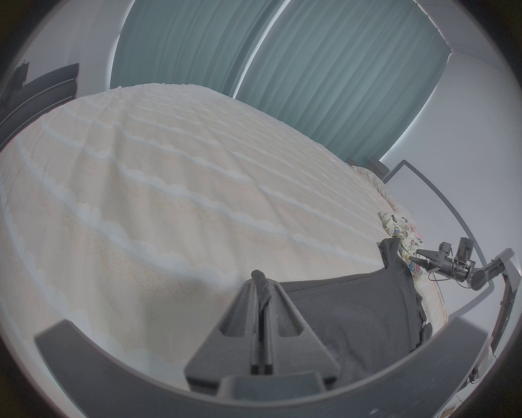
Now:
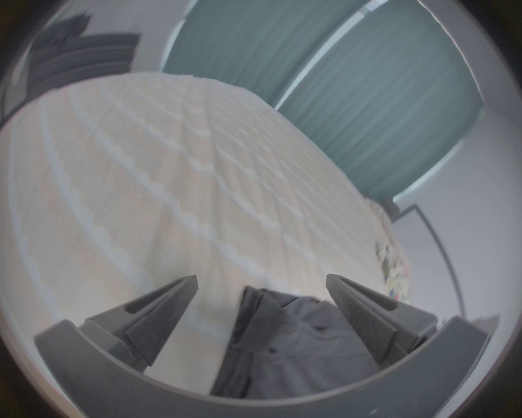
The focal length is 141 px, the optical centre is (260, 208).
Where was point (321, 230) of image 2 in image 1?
[316, 237]
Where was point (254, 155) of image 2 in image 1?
[190, 157]
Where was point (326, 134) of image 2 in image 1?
[294, 110]
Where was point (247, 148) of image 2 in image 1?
[178, 150]
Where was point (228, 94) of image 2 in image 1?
[167, 93]
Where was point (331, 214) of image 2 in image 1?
[323, 203]
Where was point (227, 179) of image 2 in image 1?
[133, 218]
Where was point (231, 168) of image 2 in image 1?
[142, 194]
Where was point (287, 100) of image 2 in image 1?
[243, 85]
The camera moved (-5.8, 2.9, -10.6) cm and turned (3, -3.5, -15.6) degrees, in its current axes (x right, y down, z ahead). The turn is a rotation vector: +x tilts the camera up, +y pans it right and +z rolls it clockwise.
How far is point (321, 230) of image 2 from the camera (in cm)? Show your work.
In image 1: (316, 237)
Lens distortion: small
With the camera's turn undone = (316, 237) rotated by (-3, 3.5, 15.6) degrees = (316, 261)
Shift in y = 261 - 230 = 31 px
Pixels from centre = 261 - 208 = 53 px
Depth = (focal length · move down - pixels from centre · move ahead) / shift = (141 · 2.9 - 53 · (-10.6)) / 31 = (408.9 - (-561.8)) / 31 = 970.7 / 31 = 31.3 cm
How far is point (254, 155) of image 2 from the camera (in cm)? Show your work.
In image 1: (190, 157)
Lens distortion: too large to triangulate
Depth ≈ 31.0 cm
